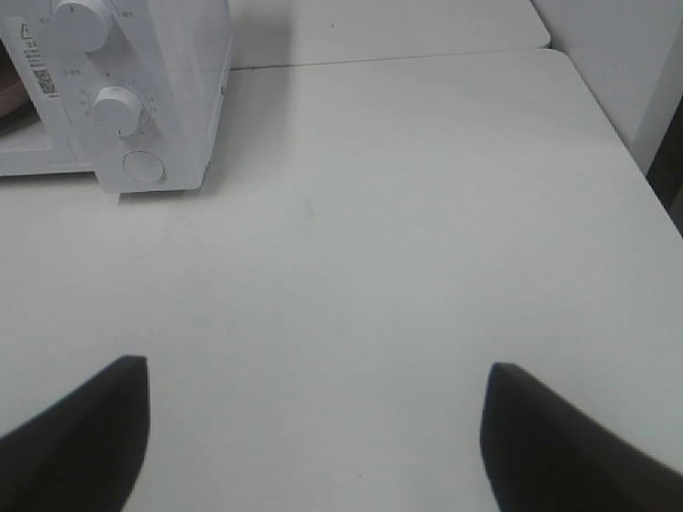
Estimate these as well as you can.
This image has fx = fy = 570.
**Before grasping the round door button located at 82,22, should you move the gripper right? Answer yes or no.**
no

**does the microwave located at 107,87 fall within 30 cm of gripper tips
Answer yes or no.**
no

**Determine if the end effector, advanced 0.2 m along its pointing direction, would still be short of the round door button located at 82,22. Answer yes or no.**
yes

